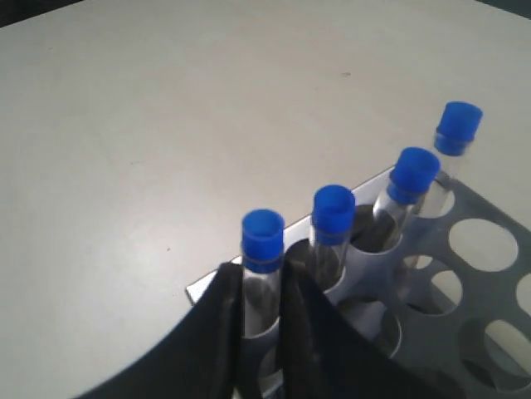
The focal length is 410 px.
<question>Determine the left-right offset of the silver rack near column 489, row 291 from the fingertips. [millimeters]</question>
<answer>Right by 71 millimeters</answer>
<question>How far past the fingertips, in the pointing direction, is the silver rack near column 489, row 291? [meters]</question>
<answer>Approx. 0.007 meters</answer>
